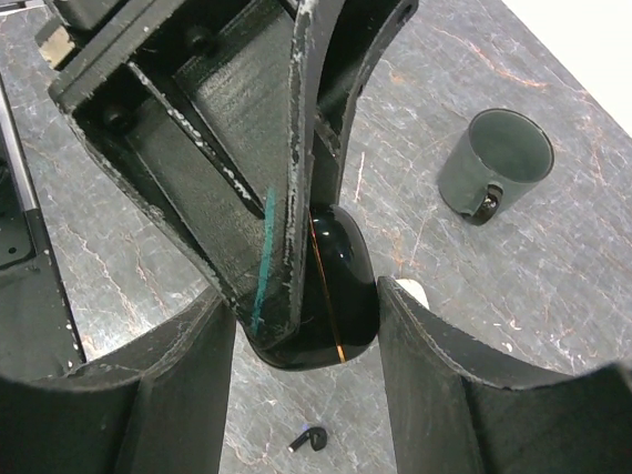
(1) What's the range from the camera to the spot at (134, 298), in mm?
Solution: 386mm
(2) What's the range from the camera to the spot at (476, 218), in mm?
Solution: 414mm
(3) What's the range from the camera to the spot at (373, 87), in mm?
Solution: 547mm
